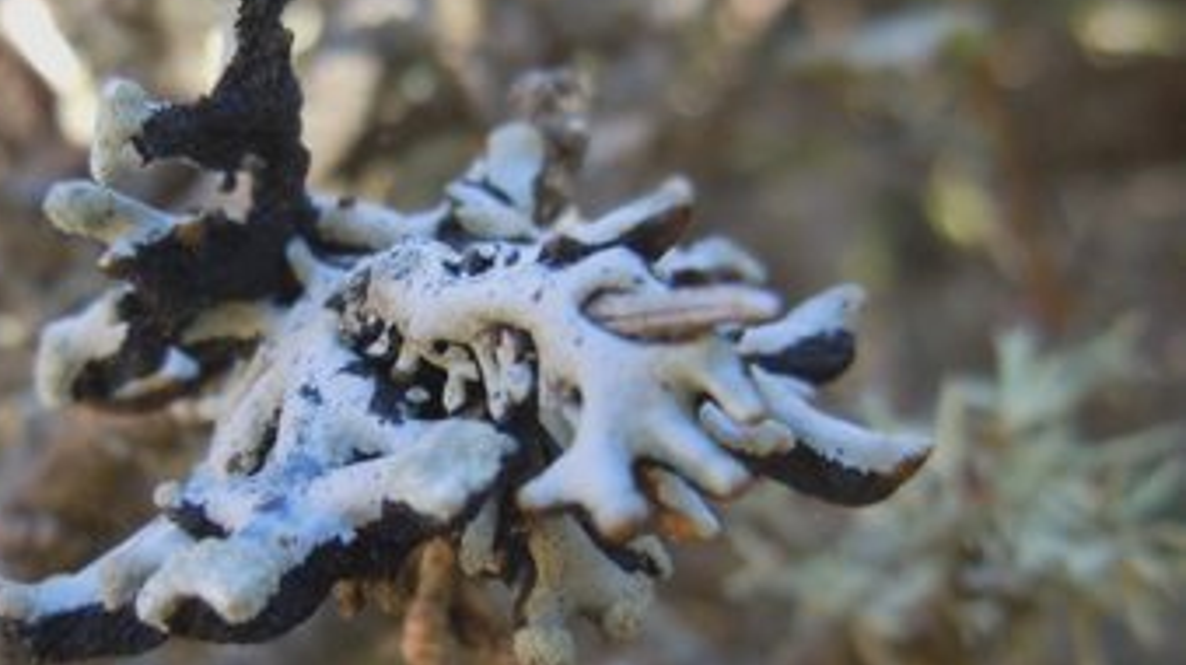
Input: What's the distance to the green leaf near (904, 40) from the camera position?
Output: Maybe 269 mm.
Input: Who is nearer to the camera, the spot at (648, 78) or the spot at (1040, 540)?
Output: The spot at (1040, 540) is closer to the camera.
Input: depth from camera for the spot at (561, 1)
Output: The depth is 260 mm.
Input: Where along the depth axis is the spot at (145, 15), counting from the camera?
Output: 250 mm or so.
